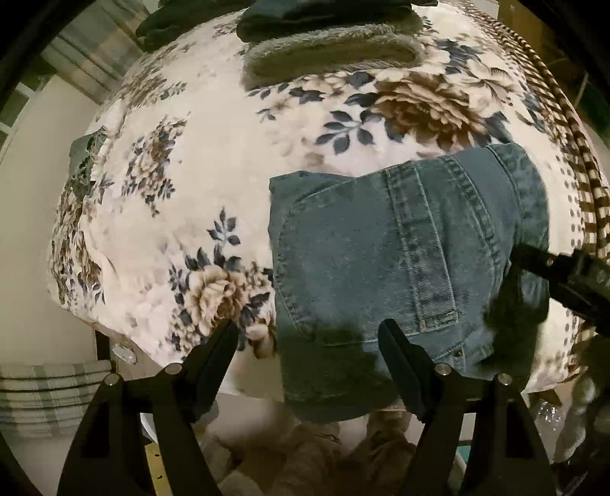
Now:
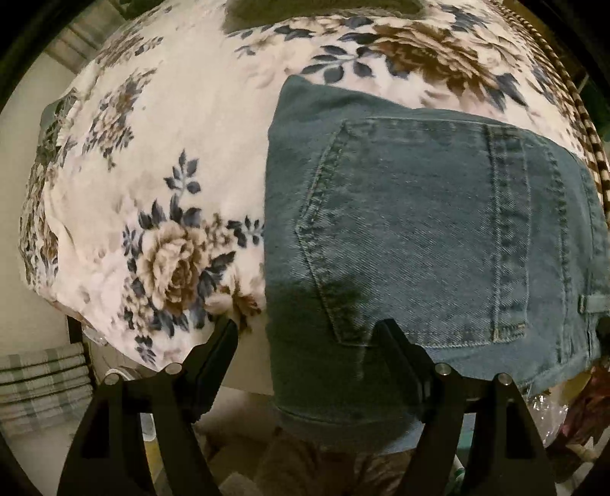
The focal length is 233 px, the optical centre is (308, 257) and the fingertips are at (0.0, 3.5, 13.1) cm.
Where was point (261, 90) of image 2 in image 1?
[284, 158]
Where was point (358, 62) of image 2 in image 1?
[361, 128]
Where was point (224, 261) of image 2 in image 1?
[261, 299]
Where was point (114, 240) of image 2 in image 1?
[160, 276]
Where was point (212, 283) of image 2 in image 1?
[252, 316]
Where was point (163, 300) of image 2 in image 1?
[209, 328]
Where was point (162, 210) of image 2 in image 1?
[206, 255]
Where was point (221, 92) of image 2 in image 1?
[249, 155]
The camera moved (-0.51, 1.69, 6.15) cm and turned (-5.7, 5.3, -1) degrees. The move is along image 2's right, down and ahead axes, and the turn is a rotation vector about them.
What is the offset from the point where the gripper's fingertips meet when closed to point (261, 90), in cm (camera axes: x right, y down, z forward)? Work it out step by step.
In image 1: (284, 158)
Lens distortion: too large to triangulate
Depth ≈ 17.5 cm
Right of the camera ≈ -4.4 cm
Down from the camera ≈ -15.9 cm
From the fingertips = (right, down, depth) - fingertips = (-4.4, -15.9, 17.5) - (0.0, 3.5, 13.1) = (-4.4, -19.4, 4.4) cm
Between the fingers? no
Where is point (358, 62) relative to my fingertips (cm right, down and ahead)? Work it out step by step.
In image 1: (361, 128)
Lens distortion: too large to triangulate
Depth ≈ 16.0 cm
Right of the camera ≈ 4.8 cm
Down from the camera ≈ -18.9 cm
From the fingertips = (right, down, depth) - fingertips = (4.8, -18.9, 16.0) - (0.0, 3.5, 13.1) = (4.8, -22.4, 2.9) cm
Between the fingers? no
